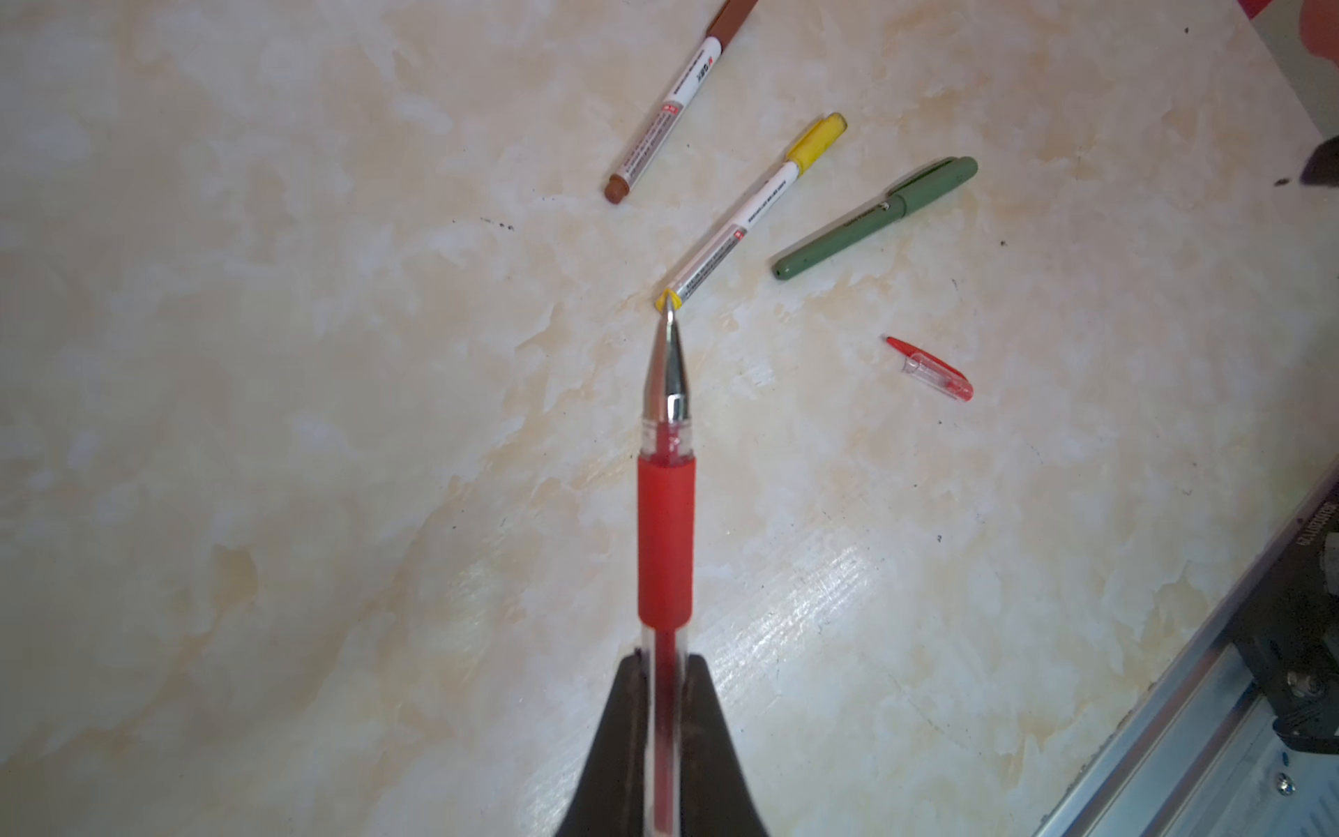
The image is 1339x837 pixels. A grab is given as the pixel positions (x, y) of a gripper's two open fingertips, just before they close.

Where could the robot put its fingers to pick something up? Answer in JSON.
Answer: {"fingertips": [[858, 192], [892, 249]]}

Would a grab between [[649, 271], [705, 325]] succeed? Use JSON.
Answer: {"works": false, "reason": "off_balance"}

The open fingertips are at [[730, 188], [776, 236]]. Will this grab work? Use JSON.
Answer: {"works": true}

